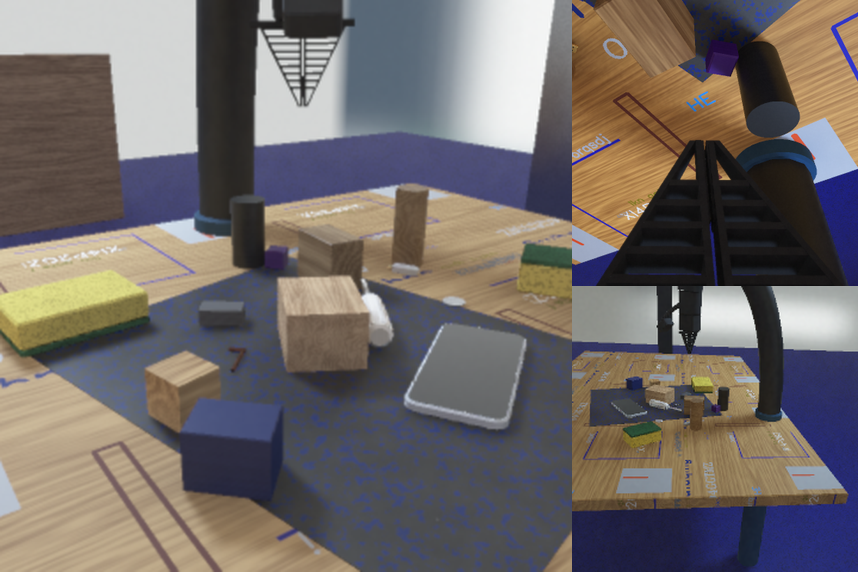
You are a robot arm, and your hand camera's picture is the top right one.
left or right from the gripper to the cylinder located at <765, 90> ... right
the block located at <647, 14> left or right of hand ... left
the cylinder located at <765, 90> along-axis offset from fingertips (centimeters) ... 12
